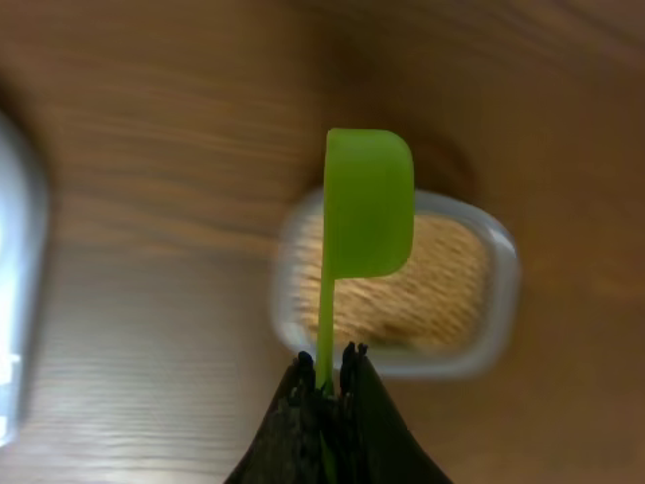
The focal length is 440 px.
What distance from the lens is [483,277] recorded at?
31.9cm

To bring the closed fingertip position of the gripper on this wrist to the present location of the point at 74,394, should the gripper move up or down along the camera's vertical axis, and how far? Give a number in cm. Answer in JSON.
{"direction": "down", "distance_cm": 7.1}

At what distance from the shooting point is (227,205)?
0.317 meters

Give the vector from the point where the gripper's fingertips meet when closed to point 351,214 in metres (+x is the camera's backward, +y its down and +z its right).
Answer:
(-0.016, -0.041, 0.009)

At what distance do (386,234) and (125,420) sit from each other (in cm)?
28.4

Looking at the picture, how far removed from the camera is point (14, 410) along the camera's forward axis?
0.898 feet

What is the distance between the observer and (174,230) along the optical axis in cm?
30.8

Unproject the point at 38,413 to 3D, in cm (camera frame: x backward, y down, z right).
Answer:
(-29.1, 11.6, -19.3)

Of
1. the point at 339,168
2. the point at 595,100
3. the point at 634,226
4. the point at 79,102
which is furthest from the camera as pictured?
the point at 634,226

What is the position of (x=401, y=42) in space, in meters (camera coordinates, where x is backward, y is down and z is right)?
(-0.348, -0.160, 0.063)

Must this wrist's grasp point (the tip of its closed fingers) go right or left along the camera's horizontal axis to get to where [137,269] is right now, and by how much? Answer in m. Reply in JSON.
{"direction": "left", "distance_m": 0.128}

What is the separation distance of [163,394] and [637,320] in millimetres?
461

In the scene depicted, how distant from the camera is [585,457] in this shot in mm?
443

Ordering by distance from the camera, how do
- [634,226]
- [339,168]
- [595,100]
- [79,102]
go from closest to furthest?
[339,168] → [79,102] → [595,100] → [634,226]

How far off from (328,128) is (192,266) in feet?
0.477

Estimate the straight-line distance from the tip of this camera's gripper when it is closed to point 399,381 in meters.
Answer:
0.298

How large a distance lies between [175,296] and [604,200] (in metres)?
0.403

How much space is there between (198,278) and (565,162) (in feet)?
1.125

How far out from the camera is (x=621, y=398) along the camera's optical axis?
0.452m

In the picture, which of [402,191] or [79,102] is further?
[79,102]

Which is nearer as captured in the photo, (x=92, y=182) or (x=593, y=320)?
(x=92, y=182)

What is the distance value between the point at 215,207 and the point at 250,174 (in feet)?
0.116

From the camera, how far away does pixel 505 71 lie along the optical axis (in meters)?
0.378

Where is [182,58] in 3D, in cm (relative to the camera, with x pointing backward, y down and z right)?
(-30.0, -12.8, -9.8)

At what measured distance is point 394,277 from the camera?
305 millimetres

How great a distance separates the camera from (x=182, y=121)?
30.3cm

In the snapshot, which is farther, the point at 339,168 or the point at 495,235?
the point at 495,235
